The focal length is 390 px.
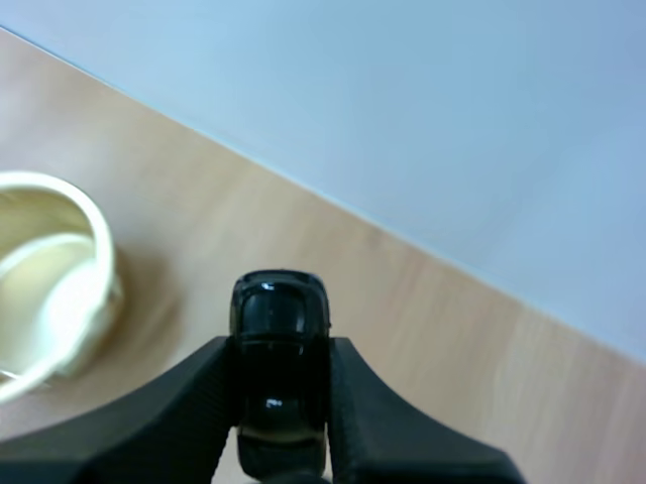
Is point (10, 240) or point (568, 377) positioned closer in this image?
point (568, 377)

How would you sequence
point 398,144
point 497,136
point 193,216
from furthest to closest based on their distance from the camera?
point 193,216 → point 398,144 → point 497,136

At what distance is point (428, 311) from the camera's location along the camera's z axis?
0.304 m

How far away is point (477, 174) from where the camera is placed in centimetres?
28.4

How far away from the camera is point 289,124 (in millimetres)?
325

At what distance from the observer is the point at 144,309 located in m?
0.316

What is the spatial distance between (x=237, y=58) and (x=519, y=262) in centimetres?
27.6

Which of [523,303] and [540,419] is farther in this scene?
[523,303]

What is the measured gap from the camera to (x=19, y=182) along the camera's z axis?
0.276m

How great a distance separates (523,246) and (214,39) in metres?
0.296

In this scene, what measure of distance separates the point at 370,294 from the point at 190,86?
0.246 meters

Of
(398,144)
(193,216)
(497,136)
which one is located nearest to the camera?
(497,136)

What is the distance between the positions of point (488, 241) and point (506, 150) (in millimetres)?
67

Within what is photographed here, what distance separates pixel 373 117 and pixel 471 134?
0.073 meters

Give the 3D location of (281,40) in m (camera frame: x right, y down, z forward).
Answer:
(-0.035, -0.162, 0.306)

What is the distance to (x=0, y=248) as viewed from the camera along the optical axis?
31.3 centimetres

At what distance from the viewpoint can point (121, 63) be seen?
378 millimetres

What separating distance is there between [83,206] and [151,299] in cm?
8.9

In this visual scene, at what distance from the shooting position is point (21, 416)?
291 millimetres

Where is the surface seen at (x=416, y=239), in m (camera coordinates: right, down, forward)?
(0.074, -0.005, 0.320)

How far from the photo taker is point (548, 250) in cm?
28.0

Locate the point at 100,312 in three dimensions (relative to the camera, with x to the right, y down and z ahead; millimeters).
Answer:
(-161, 48, 279)

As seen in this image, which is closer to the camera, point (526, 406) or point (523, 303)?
point (526, 406)
